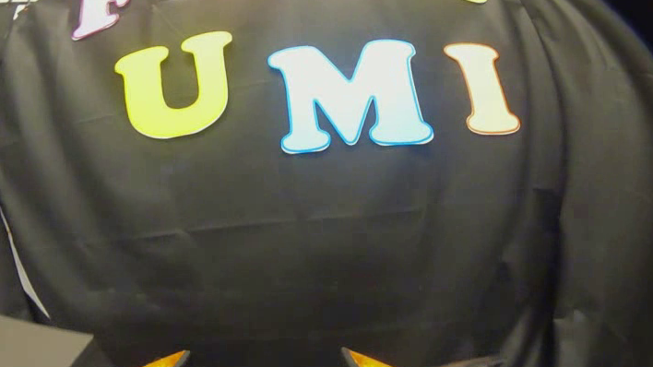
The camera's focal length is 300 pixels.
The scene depth at the surface at [454, 263] is 72.9 cm.
Looking through the camera, the surface at [226, 359] is about 73.1 cm away.
Relative to the camera, the surface at [208, 134] sits at a depth of 67.4 cm.
